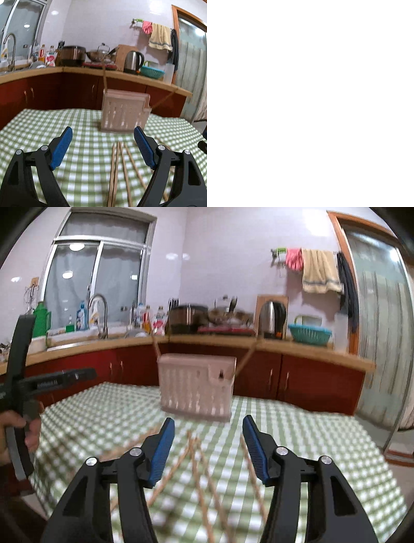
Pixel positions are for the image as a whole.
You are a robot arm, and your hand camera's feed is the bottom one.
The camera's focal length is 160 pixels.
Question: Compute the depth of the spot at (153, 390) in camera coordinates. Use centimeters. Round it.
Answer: The spot at (153, 390) sits about 57 centimeters away.

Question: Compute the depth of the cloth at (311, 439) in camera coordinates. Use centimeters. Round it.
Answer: The cloth at (311, 439) sits about 29 centimeters away.

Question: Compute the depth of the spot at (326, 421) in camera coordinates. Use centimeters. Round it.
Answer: The spot at (326, 421) sits about 36 centimeters away.

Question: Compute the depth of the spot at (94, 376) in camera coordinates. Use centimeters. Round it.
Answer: The spot at (94, 376) sits about 19 centimeters away.

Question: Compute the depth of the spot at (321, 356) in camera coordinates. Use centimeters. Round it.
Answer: The spot at (321, 356) sits about 47 centimeters away.

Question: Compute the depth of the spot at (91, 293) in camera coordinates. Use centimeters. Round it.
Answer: The spot at (91, 293) sits about 98 centimeters away.

